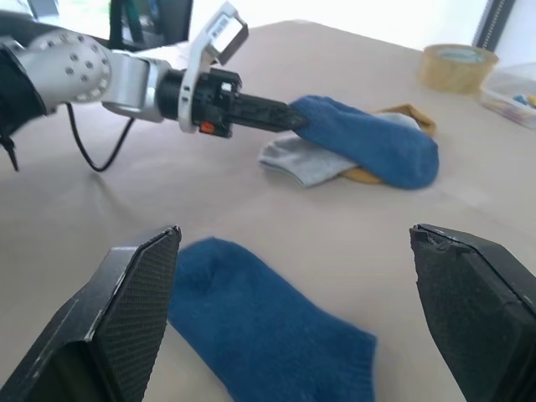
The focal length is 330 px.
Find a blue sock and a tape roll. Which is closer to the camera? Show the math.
Blue sock: at (397, 152), depth ≈ 34.6 cm
Tape roll: at (455, 69), depth ≈ 50.2 cm
Comparison: 34.6 < 50.2
Closer: blue sock
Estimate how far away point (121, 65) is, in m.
0.30
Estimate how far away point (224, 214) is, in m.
0.31
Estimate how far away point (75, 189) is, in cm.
34.4
